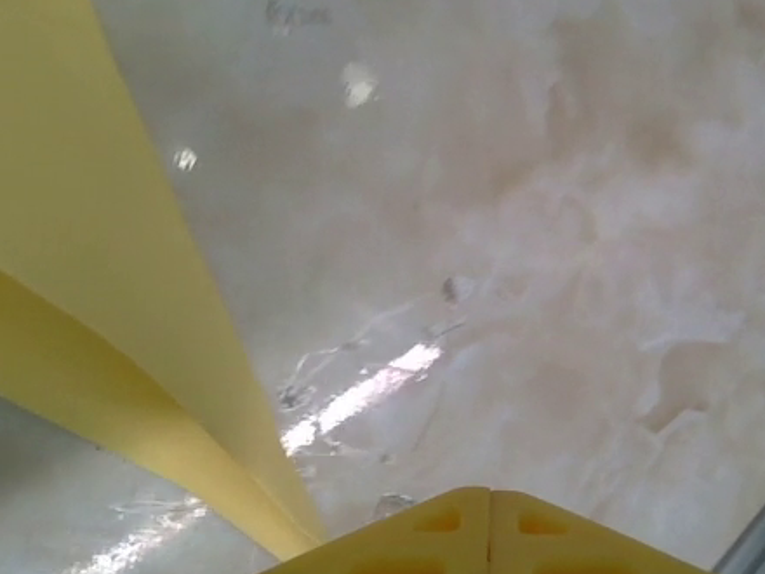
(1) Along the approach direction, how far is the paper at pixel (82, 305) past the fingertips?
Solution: 34 mm
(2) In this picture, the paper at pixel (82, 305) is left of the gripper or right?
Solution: Left
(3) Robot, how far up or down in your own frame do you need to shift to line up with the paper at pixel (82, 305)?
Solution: Up: 15 mm
